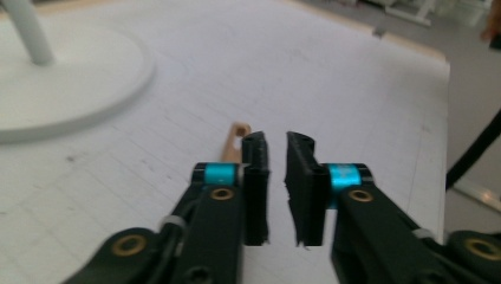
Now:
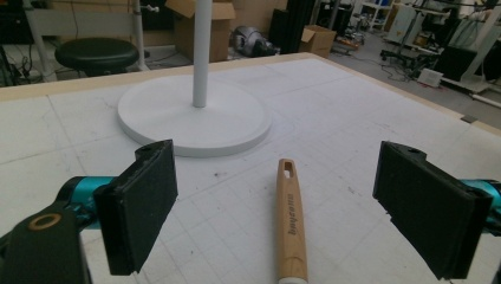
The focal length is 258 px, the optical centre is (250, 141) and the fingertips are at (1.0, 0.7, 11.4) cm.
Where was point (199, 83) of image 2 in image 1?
[26, 32]
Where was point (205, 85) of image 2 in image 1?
[39, 34]
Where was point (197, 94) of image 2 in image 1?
[31, 47]
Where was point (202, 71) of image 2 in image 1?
[25, 17]
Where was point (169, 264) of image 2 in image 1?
out of view
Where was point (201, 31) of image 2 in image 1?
out of view
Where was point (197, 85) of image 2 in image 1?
[26, 36]
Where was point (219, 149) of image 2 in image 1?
[73, 122]
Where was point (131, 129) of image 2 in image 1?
out of view
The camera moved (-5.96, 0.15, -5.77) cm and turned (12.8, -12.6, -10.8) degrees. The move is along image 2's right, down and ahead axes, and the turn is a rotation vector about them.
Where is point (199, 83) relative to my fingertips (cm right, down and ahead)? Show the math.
Same point in image 1: (26, 32)
Lens distortion: small
With the camera's turn undone = (26, 32) rotated by (-12.8, 12.6, 10.8) degrees = (136, 78)
Disparity in x = 136 − 199 = -63 px
Pixels from centre = 136 − 250 = -114 px
Depth = (focal length × move right − pixels from centre × move ahead) ÷ disparity = (258 × (-5.96) − (-114) × (-5.77)) ÷ (-63) = (-1537.68 − 657.78) ÷ (-63) = -2195.46 ÷ (-63) = 34.8 cm
Right of the camera ≈ -7.0 cm
Down from the camera ≈ -8.0 cm
Offset = (right, down, depth) − fingertips = (-7.0, -8.0, 34.8) − (1.0, 0.7, 11.4) = (-8.0, -8.7, 23.4) cm
Between the fingers? no
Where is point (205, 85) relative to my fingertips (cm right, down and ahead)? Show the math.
Same point in image 1: (39, 34)
Lens distortion: small
With the camera's turn undone = (39, 34) rotated by (-12.8, 12.6, 10.8) degrees = (144, 80)
Disparity in x = 144 − 205 = -61 px
Pixels from centre = 144 − 250 = -106 px
Depth = (focal length × move right − pixels from centre × move ahead) ÷ disparity = (258 × (-5.96) − (-106) × (-5.77)) ÷ (-61) = (-1537.68 − 611.62) ÷ (-61) = -2149.3 ÷ (-61) = 35.2 cm
Right of the camera ≈ -6.3 cm
Down from the camera ≈ -7.7 cm
Offset = (right, down, depth) − fingertips = (-6.3, -7.7, 35.2) − (1.0, 0.7, 11.4) = (-7.3, -8.4, 23.8) cm
Between the fingers? no
